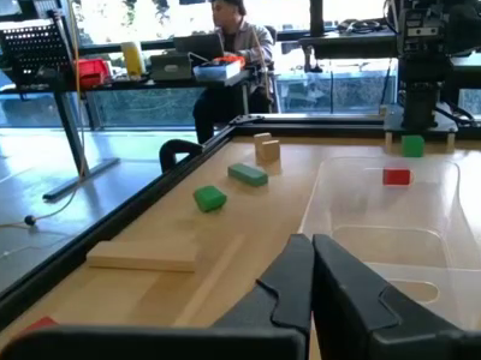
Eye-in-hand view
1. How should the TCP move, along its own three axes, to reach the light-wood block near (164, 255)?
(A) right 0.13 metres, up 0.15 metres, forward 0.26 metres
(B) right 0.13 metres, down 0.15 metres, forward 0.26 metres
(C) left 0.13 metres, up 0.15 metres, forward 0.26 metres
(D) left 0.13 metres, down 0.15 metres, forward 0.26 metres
D
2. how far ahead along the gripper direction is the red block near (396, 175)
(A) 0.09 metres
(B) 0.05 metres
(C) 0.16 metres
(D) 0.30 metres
D
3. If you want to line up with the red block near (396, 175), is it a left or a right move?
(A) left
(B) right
B
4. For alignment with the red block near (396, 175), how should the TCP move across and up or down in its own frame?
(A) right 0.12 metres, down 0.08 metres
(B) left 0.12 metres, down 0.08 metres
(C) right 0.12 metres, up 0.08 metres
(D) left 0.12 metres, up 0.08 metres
A
